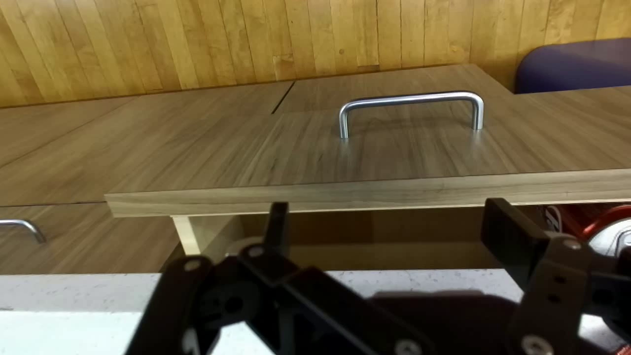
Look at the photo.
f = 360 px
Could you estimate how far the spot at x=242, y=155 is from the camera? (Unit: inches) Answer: Estimated at 11.2 in.
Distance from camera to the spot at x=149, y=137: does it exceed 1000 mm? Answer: no
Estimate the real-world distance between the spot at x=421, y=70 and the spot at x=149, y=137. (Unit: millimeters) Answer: About 630 mm, straight-line.
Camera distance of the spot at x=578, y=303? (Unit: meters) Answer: I'd say 0.080 m.
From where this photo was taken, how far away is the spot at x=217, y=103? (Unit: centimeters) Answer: I'd estimate 81.5 cm.
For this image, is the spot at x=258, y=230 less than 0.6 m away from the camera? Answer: yes
